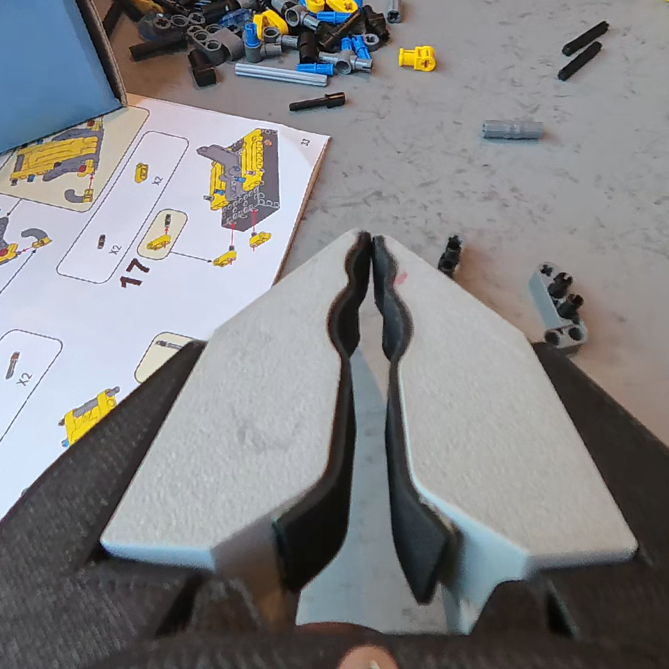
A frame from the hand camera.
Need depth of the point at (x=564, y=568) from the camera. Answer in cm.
6.4 cm
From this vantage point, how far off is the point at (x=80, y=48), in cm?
19.6 cm
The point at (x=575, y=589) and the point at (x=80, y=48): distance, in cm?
21.8 cm
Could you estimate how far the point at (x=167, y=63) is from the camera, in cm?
24.0 cm
